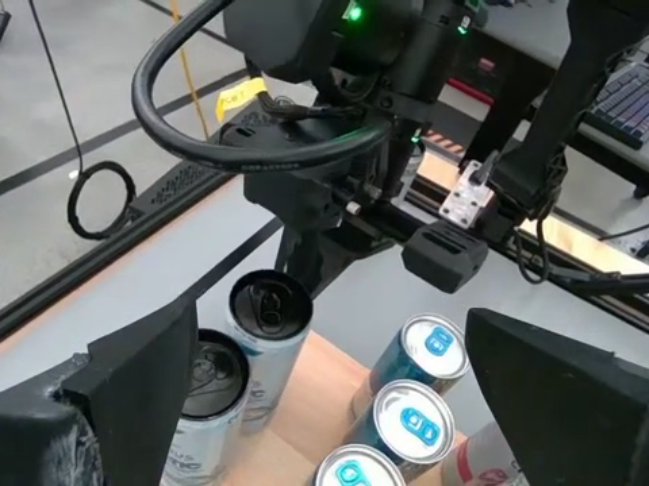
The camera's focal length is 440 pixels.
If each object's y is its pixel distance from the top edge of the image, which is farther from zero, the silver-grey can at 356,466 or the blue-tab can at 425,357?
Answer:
the silver-grey can
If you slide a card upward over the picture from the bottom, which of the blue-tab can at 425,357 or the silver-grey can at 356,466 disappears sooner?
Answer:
the silver-grey can
